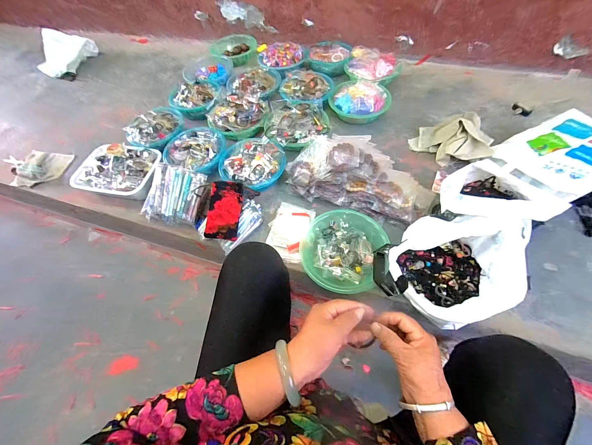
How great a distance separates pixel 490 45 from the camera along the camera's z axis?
1.137 m

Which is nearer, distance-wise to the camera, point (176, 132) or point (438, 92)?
point (176, 132)

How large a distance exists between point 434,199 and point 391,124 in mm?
384

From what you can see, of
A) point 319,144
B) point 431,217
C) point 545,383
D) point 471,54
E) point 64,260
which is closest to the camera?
point 545,383

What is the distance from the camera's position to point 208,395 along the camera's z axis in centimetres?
29.4

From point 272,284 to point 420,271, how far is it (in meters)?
0.408

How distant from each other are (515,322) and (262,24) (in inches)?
64.35

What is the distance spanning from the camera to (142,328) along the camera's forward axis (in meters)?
0.905

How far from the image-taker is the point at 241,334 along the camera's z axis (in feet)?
1.475

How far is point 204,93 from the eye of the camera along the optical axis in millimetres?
1072

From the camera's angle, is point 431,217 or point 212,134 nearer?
point 431,217

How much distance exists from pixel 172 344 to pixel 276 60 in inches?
49.55

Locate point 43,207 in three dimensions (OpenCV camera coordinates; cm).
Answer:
(-106.2, -6.5, 106.6)

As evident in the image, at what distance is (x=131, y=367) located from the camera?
2.767 ft

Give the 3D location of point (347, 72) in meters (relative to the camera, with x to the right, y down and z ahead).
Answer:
(0.224, -0.648, 1.095)

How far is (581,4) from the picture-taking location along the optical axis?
97.7cm

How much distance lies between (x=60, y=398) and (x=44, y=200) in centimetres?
74.6

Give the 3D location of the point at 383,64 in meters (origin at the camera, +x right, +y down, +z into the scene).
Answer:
(0.356, -0.647, 1.037)

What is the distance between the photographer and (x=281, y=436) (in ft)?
0.787

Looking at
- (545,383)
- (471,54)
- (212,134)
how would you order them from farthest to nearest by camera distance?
(471,54) → (212,134) → (545,383)

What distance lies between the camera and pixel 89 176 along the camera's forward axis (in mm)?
886

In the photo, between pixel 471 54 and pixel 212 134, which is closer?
pixel 212 134

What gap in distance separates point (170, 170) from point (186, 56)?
0.897 m
